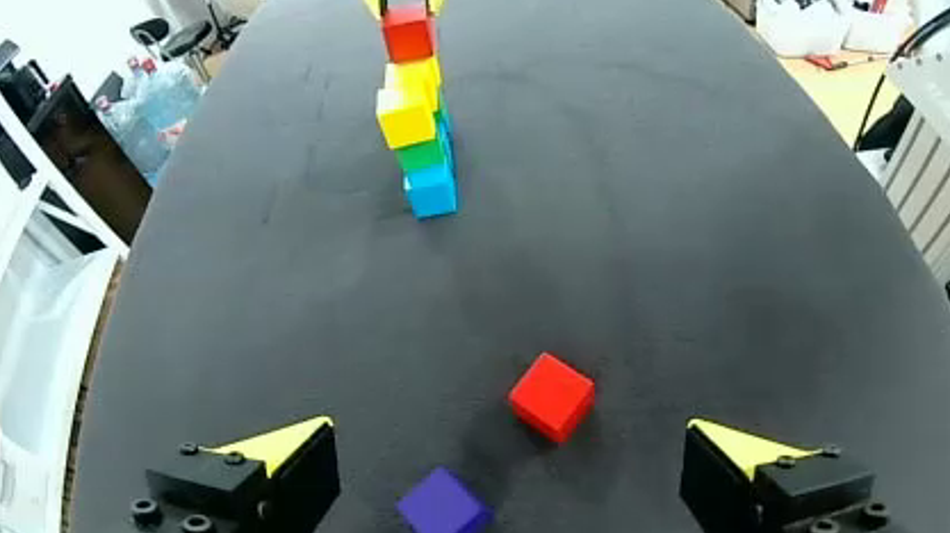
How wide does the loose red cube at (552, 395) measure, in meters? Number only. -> 0.037
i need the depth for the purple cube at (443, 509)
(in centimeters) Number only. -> 19.6
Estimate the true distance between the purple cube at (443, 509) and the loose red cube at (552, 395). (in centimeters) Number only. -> 7.6
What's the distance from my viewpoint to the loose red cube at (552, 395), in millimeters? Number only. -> 225
